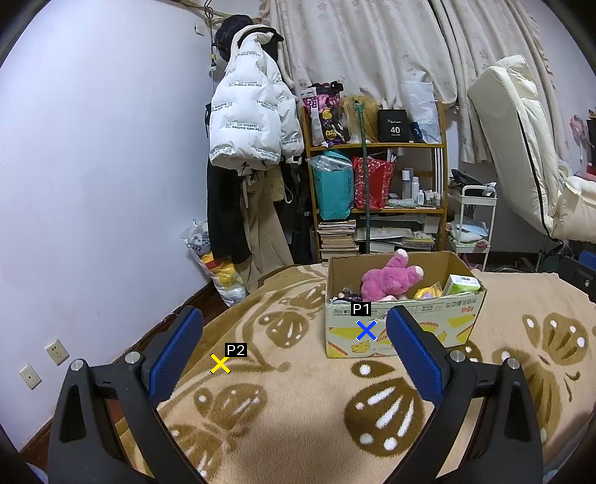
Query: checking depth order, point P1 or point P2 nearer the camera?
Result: Point P1.
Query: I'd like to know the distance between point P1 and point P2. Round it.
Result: 25 centimeters.
